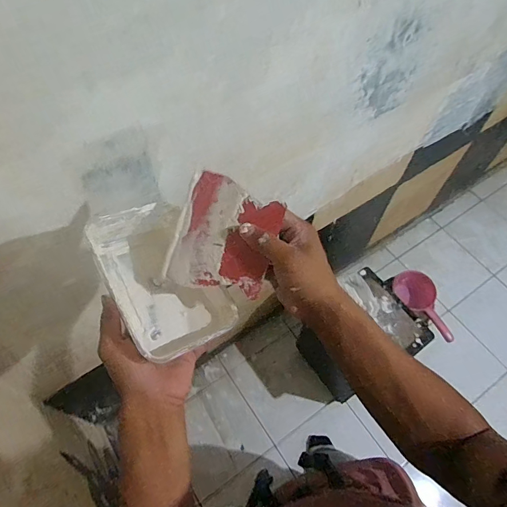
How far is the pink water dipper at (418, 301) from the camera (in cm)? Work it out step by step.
Opposite edges: (392, 278), (454, 340)
True span ≈ 28.7 cm
Span in pixels = √((454 − 392)² + (340 − 278)²) = 88 px
Focal length ≈ 390 px
Depth = focal length × true span ÷ span in pixels = 390 × 28.7 ÷ 88 = 127.2 cm
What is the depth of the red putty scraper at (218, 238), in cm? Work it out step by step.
Opposite edges: (227, 176), (189, 287)
True span ≈ 12.3 cm
Span in pixels = √((227 − 189)² + (287 − 176)²) = 117 px
Depth = focal length × true span ÷ span in pixels = 390 × 12.3 ÷ 117 = 41.0 cm
